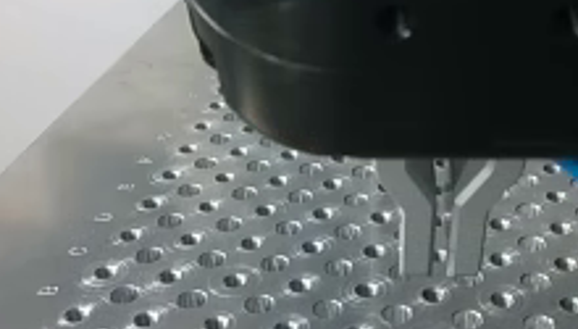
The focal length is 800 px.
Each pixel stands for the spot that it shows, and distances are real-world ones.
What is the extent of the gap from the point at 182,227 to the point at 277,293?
0.162 ft

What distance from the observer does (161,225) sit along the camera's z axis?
0.896ft

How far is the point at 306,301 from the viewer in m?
0.232

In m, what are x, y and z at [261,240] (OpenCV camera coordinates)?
(-0.009, 0.025, 0.261)

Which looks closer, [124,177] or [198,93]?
[124,177]

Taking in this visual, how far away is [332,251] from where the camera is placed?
25.3 cm

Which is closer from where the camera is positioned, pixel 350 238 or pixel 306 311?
pixel 306 311

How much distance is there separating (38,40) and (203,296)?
4.281 feet

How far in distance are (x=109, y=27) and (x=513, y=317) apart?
1.278 metres

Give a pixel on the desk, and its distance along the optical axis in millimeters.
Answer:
(211,272), 247 millimeters

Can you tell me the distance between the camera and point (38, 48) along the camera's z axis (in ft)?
4.799

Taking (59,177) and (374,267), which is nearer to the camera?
(374,267)

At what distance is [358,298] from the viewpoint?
0.759 ft

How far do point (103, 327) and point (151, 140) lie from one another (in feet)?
0.370

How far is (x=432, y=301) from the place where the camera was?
22.8 centimetres

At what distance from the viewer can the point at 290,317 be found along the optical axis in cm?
22.6

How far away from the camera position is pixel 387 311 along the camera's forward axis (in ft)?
0.737

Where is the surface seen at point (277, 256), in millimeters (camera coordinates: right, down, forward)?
(-4, 29, 253)
